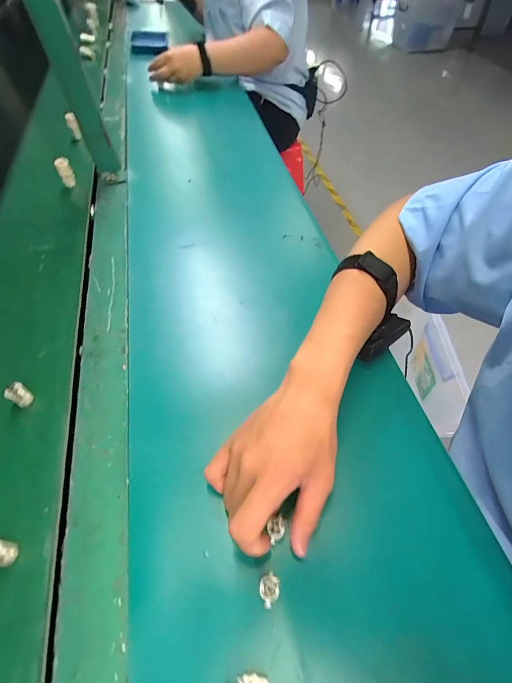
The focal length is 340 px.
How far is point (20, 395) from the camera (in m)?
0.330
